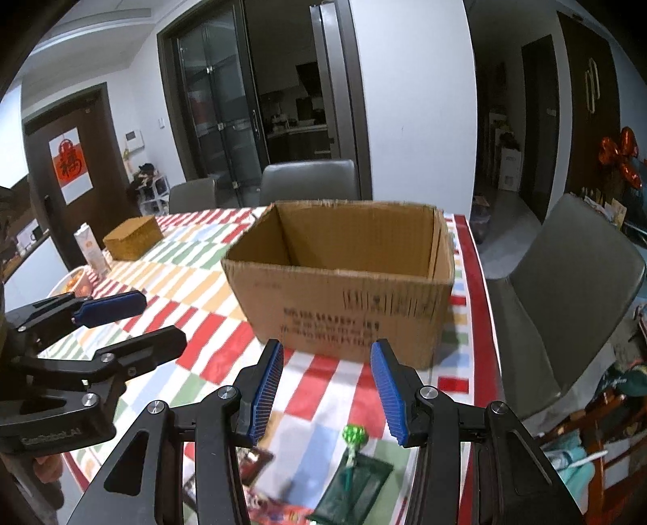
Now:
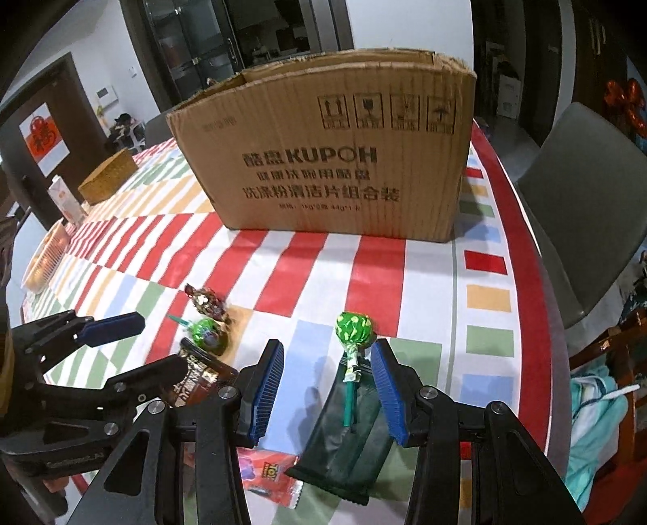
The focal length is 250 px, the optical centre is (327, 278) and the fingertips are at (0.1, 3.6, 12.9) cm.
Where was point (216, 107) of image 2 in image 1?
[267, 275]
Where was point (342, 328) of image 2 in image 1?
[346, 434]
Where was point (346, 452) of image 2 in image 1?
[344, 507]
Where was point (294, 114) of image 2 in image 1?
[325, 296]
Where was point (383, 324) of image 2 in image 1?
[373, 432]
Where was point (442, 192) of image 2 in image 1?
[422, 345]
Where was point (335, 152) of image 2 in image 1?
[351, 321]
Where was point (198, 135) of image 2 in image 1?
[248, 286]
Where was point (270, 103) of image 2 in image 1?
[309, 285]
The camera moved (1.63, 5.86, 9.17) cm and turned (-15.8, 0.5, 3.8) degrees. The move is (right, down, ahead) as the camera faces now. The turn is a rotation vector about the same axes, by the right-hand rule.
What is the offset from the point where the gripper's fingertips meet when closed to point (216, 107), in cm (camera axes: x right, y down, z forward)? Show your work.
Same point in image 1: (267, 275)
Lens distortion: too large to triangulate
Depth by eye: about 13.4 cm
Right of the camera: about -7.9 cm
Down from the camera: about -12.2 cm
Offset = (right, down, depth) - fingertips = (-7.9, -12.2, 13.4) - (0.1, 3.6, 12.9) = (-8.0, -15.8, 0.5) cm
Between the fingers? no
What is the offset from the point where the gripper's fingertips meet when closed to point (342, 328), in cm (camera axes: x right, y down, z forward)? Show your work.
Same point in image 1: (346, 434)
Lens distortion: too large to triangulate
Depth by eye: about 15.6 cm
Right of the camera = (x - centre x) * depth / focal length = (342 - 327) * 15.6 / 250 = 0.9 cm
Down from the camera = (y - centre y) * depth / focal length = (328 - 278) * 15.6 / 250 = 3.1 cm
Offset = (right, down, depth) - fingertips = (0.9, 3.1, 15.6) - (0.1, 3.6, 12.9) = (0.8, -0.5, 2.7) cm
Between the fingers? no
